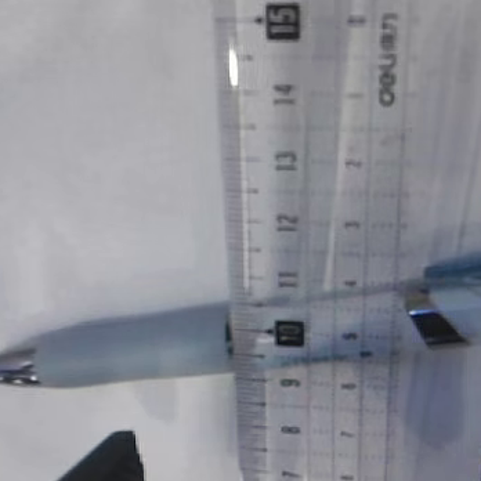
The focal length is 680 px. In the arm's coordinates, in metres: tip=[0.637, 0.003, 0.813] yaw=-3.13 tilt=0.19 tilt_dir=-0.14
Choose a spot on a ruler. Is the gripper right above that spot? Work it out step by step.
Ruler: at (314, 275)
Going straight down, the gripper lands at: (317, 418)
Gap right in the image ≈ -0.001 m
Gap up in the image ≈ 0.029 m
Image right, in the arm's axes = (cos(yaw), sin(yaw)) = (cos(-3.13), sin(-3.13)) = (-1.000, -0.012)
Image up, in the arm's axes = (-sin(yaw), cos(yaw)) = (0.012, -1.000)
Move = gap right * image right + gap up * image up = -0.001 * (-1.000, -0.012) + 0.029 * (0.012, -1.000) = (0.001, -0.029) m
New position = tip + move = (0.637, 0.003) + (0.001, -0.029) = (0.638, -0.026) m
Distance to move = sqrt(0.001^2 + (-0.029)^2) = 0.029 m
Lined up (within 0.02 m)? 0.029 >= 0.02, so no
